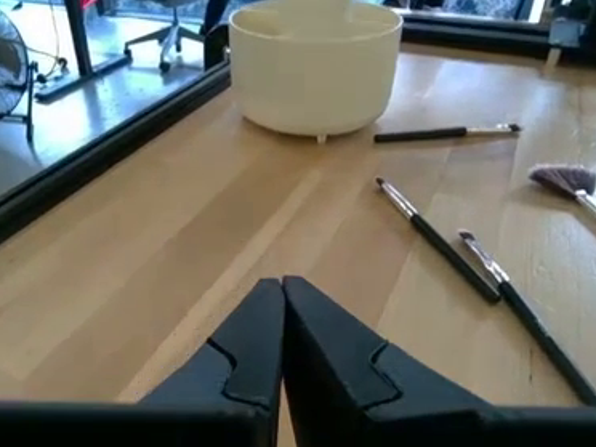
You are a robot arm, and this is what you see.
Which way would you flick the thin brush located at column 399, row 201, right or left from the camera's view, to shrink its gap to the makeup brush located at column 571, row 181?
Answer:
right
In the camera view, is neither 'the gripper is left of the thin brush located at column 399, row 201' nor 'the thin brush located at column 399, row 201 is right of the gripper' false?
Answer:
yes
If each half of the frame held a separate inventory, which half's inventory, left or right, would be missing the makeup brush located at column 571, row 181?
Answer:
left
